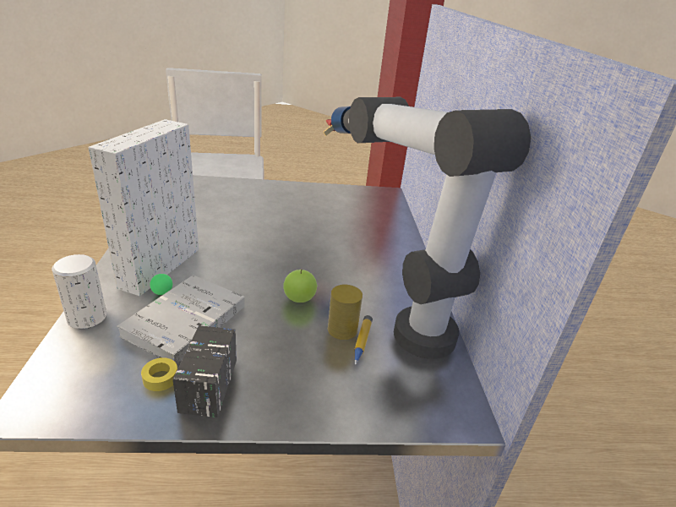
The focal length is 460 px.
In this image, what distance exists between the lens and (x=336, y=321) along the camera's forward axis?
2.790 feet

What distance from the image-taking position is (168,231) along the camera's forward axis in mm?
959

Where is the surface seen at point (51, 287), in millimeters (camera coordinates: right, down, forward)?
(-1255, 150, 2023)

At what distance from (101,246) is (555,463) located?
2193 mm

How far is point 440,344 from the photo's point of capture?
0.83m

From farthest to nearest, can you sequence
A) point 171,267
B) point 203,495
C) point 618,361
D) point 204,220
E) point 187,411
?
point 618,361, point 203,495, point 204,220, point 171,267, point 187,411

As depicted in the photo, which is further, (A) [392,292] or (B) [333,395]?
(A) [392,292]

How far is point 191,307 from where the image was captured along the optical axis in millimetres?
872

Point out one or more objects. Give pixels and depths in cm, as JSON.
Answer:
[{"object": "cylinder", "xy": [345, 312], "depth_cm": 83.4}, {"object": "ball", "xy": [160, 284], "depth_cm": 90.8}, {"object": "box", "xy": [146, 202], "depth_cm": 87.1}]

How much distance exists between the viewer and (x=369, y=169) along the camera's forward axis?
7.882 ft

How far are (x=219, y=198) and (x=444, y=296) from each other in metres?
0.78

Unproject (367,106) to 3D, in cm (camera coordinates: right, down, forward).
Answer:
(5.8, -29.5, 92.4)

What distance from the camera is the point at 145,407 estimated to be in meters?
0.70

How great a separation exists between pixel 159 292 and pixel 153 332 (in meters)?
0.13

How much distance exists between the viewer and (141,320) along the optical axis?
0.83 metres

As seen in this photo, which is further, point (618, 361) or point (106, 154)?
point (618, 361)

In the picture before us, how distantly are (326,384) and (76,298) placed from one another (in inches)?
17.81

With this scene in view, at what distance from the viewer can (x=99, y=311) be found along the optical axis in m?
0.83
